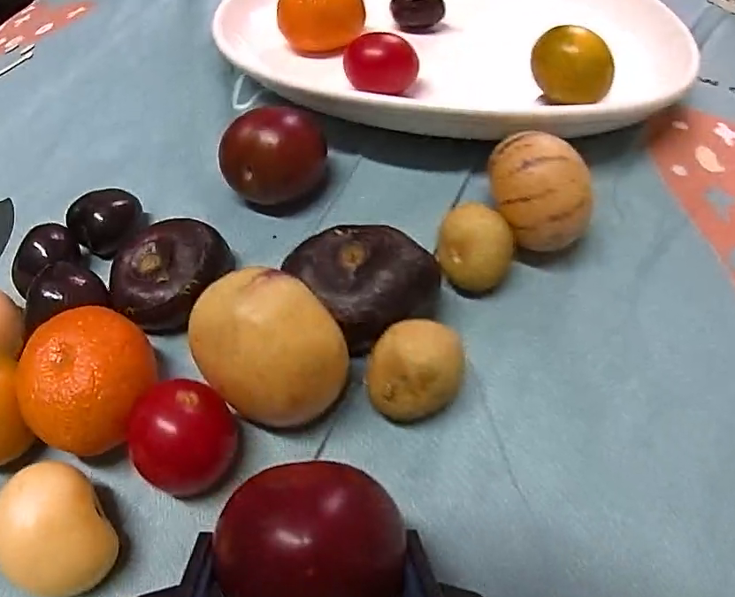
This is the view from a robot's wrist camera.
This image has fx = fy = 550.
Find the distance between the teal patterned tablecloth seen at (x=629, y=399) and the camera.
15.4 cm

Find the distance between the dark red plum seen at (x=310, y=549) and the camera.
8.7 cm

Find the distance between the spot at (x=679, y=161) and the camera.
21.3 cm

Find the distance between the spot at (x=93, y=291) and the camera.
16.8 cm

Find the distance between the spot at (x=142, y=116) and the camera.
26.1 cm

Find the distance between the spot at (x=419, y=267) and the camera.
16.2 cm

